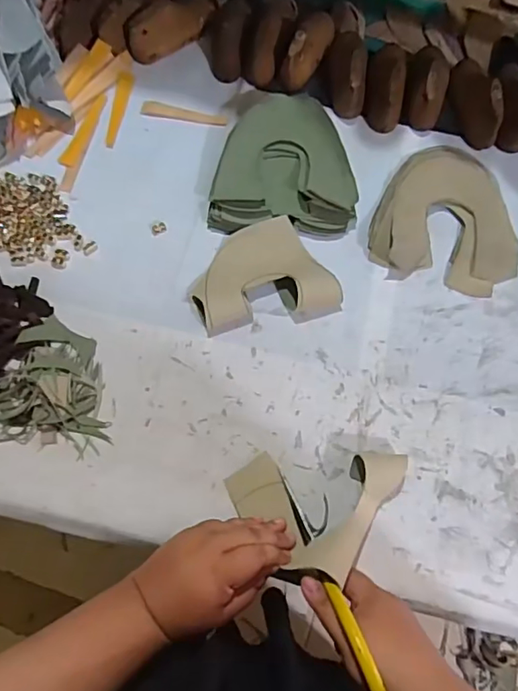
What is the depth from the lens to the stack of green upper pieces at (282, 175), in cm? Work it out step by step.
Edge pixels: (209, 193), (358, 192)
Real size across the line of sight ≈ 18.1 cm
Size in pixels = sqrt((358 - 209)^2 + (193 - 192)^2) = 149 px
Focal length ≈ 520 px
Distance = focal length * real size / size in pixels = 520 * 18.1 / 149 = 63.2 cm
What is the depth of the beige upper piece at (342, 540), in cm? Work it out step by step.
Edge pixels: (224, 482), (404, 482)
Real size across the line of sight ≈ 17.3 cm
Size in pixels = 404 - 224 = 180 px
Distance = focal length * real size / size in pixels = 520 * 17.3 / 180 = 50.0 cm
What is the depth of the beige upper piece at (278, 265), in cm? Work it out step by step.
Edge pixels: (201, 320), (337, 279)
Real size across the line of sight ≈ 15.8 cm
Size in pixels = sqrt((337 - 201)^2 + (320 - 279)^2) = 142 px
Distance = focal length * real size / size in pixels = 520 * 15.8 / 142 = 57.9 cm
